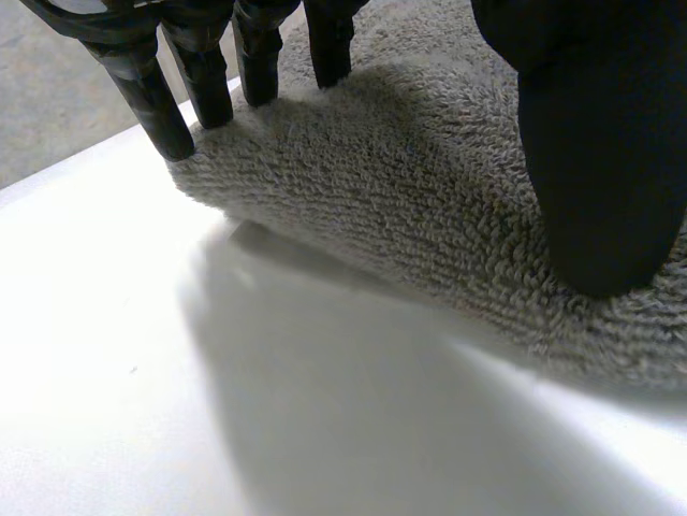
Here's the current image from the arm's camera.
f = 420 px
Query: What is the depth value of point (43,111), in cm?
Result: Approximately 55.5 centimeters.
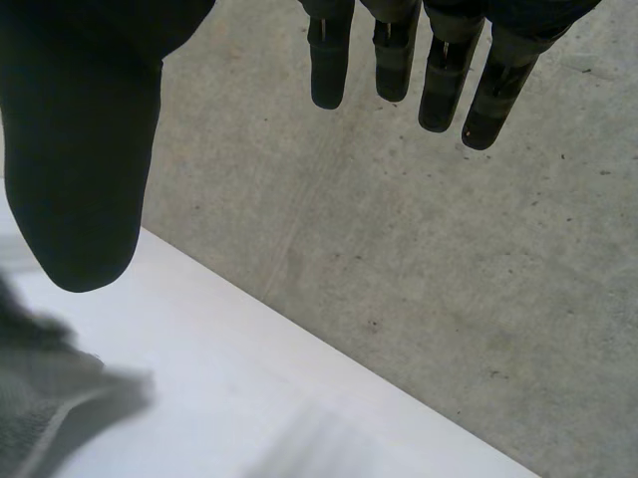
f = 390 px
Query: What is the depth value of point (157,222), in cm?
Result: Approximately 84.2 centimeters.
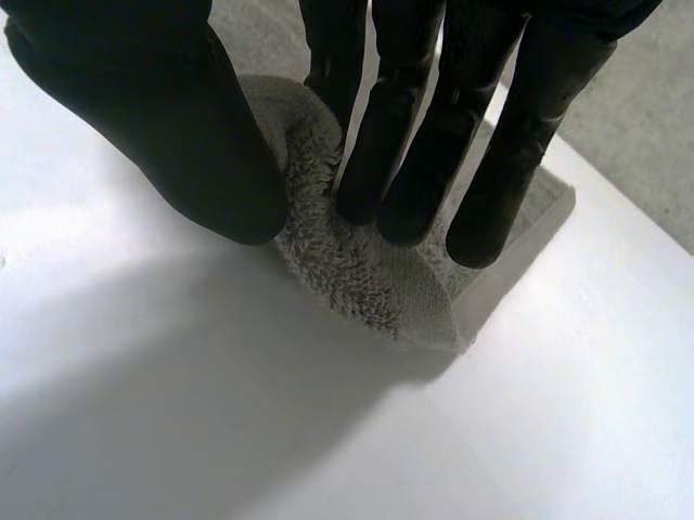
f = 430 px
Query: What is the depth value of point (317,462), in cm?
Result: Approximately 25.9 centimeters.
